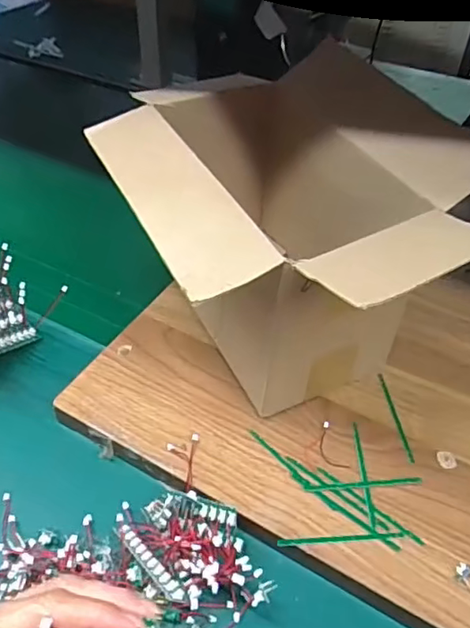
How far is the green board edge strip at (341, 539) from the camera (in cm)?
39.1
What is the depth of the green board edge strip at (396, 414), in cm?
46.0
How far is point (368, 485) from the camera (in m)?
0.416
